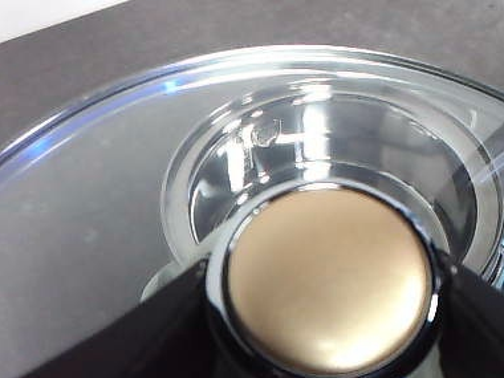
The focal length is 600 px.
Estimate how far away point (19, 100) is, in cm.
68.7
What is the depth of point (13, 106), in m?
0.680
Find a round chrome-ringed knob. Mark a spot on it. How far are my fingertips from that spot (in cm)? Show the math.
Where the fingertips would meet: at (325, 270), depth ≈ 13.3 cm
Round chrome-ringed knob: at (329, 277), depth ≈ 10.3 cm
Ahead = object depth − fingertip depth = 10.3 − 13.3 = -3.0 cm
Right of the fingertips ≈ 0.1 cm
Down from the fingertips ≈ -0.5 cm
Total distance = √(ahead² + right² + down²) = √((-3.0)² + 0.1² + (-0.5)²) = 3.0 cm
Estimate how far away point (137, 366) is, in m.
0.088
